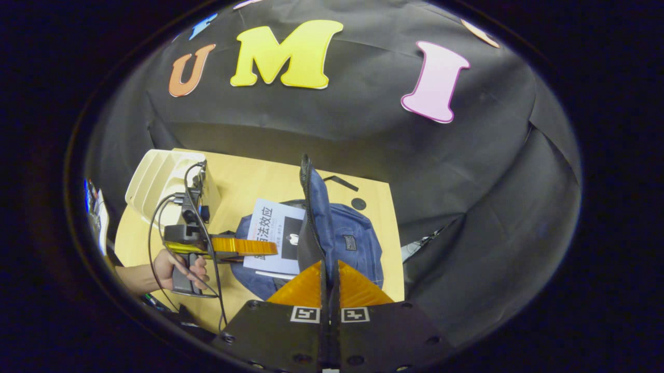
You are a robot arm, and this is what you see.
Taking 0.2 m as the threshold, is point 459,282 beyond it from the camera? Yes.
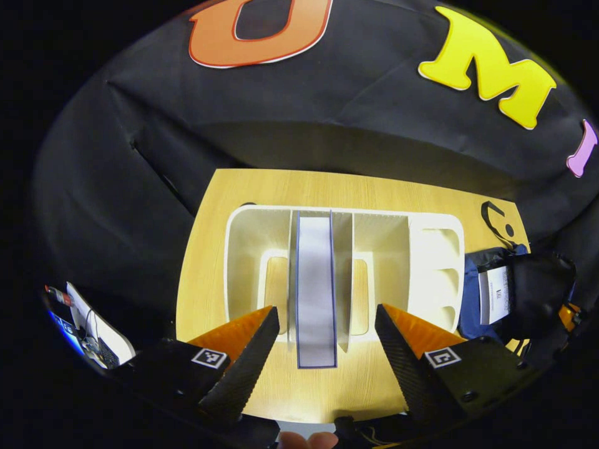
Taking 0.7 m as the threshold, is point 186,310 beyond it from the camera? No.
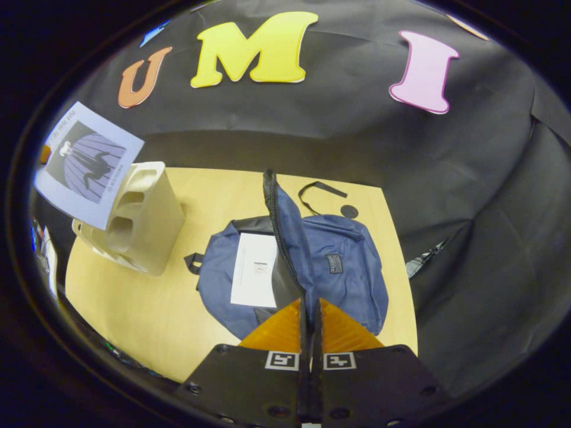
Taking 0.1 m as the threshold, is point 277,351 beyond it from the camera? No.
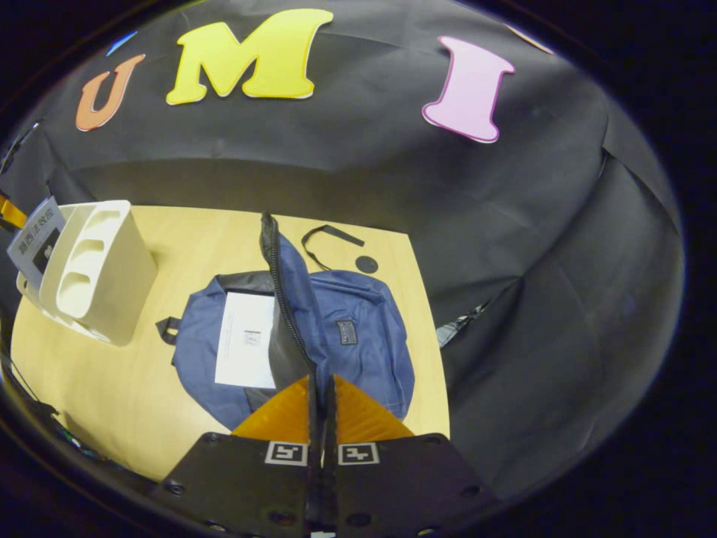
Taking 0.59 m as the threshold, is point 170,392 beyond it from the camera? No.
